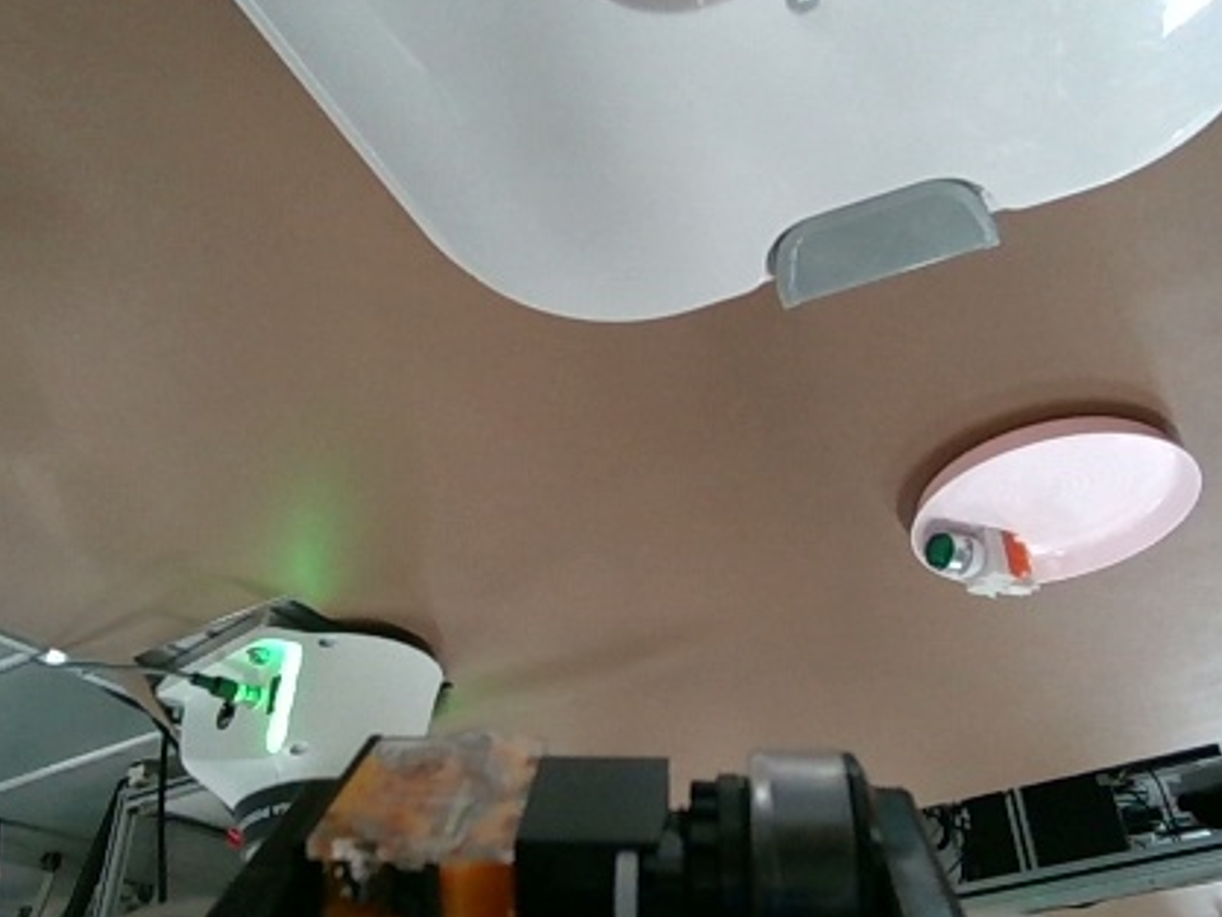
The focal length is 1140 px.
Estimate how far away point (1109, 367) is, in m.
0.64
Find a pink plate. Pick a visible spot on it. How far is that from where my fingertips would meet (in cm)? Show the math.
Where the fingertips would meet: at (606, 869), depth: about 16.4 cm
Pink plate: at (1088, 487), depth: about 72.2 cm
Ahead = object depth - fingertip depth = 72.2 - 16.4 = 55.8 cm
Right of the fingertips: about 27.2 cm
Down from the fingertips: about -3.2 cm
Total distance = sqrt(ahead^2 + right^2 + down^2) = sqrt(55.8^2 + 27.2^2 + (-3.2)^2) = 62.2 cm
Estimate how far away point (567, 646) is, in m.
0.87
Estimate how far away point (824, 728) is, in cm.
105.6
